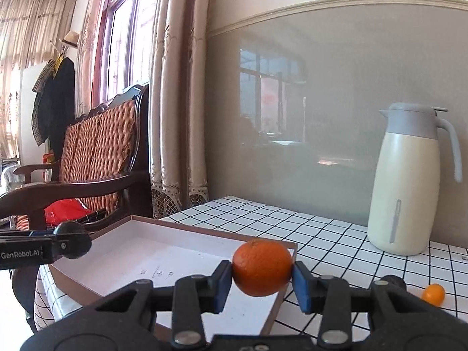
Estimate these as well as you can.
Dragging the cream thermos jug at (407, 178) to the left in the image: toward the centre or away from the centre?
toward the centre
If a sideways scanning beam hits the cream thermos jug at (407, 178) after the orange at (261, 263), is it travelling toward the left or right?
right
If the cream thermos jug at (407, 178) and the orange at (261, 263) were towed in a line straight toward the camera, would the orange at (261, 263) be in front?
yes
